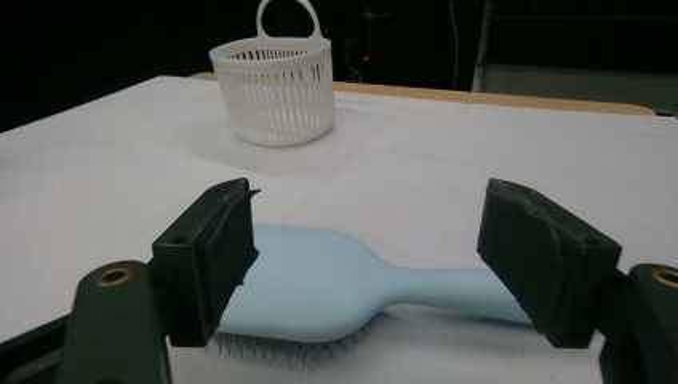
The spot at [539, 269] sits 78 mm from the camera.
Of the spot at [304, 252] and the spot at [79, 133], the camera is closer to the spot at [304, 252].
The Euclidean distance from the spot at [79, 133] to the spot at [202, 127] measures 177 mm.
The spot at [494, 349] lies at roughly 170 mm from the camera.
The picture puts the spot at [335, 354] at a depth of 177 mm.
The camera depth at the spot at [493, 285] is 166 mm.
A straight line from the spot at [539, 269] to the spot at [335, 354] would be 127 mm long.
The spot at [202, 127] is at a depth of 446 mm.
